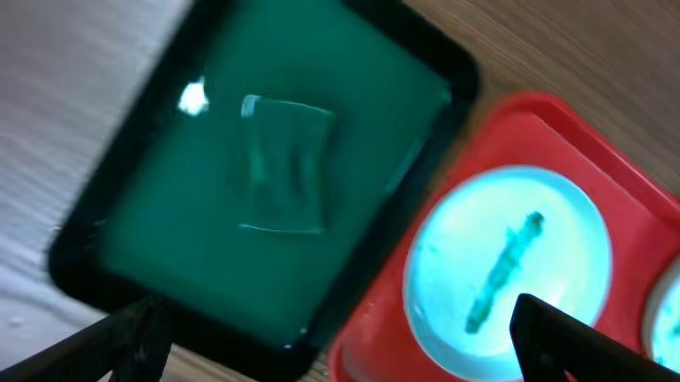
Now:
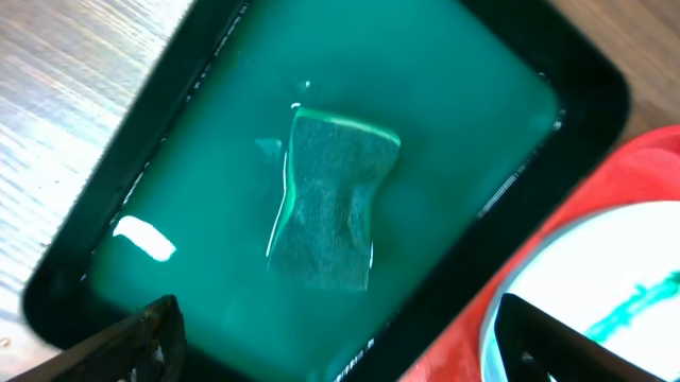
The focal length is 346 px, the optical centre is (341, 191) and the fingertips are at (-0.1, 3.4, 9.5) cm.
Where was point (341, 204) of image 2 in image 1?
[293, 166]
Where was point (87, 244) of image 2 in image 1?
[96, 216]
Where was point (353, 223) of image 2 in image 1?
[304, 179]
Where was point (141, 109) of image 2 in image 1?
[134, 116]
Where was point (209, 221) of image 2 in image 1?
[193, 193]
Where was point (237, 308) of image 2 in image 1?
[221, 268]
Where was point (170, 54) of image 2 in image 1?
[159, 66]
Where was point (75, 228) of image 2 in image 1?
[88, 202]
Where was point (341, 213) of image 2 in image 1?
[294, 173]
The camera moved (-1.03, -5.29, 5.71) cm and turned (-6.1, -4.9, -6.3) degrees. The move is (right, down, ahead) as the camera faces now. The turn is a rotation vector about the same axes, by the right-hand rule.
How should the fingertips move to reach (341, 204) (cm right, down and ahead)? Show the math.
In image 1: (293, 166)
Lens distortion: small
With the camera's turn undone = (293, 166) rotated by (6.1, 4.9, 6.3) degrees = (327, 125)
Shift in y = 125 - 204 = -79 px
Pixels from centre = 125 - 191 = -66 px
Depth = (focal length * move down - pixels from centre * move ahead) / shift = (346 * (-5.29) - (-66) * 5.71) / (-79) = (-1830.34 - (-376.86)) / (-79) = -1453.48 / (-79) = 18.4 cm
Right of the camera = (x - centre x) * depth / focal length = (341 - 341) * 18.4 / 346 = 0.0 cm
Down from the camera = (y - centre y) * depth / focal length = (204 - 191) * 18.4 / 346 = 0.7 cm
From the fingertips = (right, down, depth) - fingertips = (0.0, 0.7, 18.4) - (-0.1, 3.4, 9.5) = (0.1, -2.7, 8.9) cm
Between the fingers? no
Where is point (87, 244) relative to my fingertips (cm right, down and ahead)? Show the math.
In image 1: (96, 216)
Lens distortion: small
With the camera's turn undone = (96, 216) rotated by (6.1, 4.9, 6.3) degrees = (138, 155)
Shift in y = 155 - 244 = -89 px
Pixels from centre = 155 - 191 = -36 px
Depth = (focal length * move down - pixels from centre * move ahead) / shift = (346 * (-5.29) - (-36) * 5.71) / (-89) = (-1830.34 - (-205.56)) / (-89) = -1624.78 / (-89) = 18.3 cm
Right of the camera = (x - centre x) * depth / focal length = (87 - 341) * 18.3 / 346 = -13.4 cm
Down from the camera = (y - centre y) * depth / focal length = (244 - 191) * 18.3 / 346 = 2.8 cm
From the fingertips = (right, down, depth) - fingertips = (-13.4, 2.8, 18.3) - (-0.1, 3.4, 9.5) = (-13.3, -0.6, 8.8) cm
Between the fingers? no
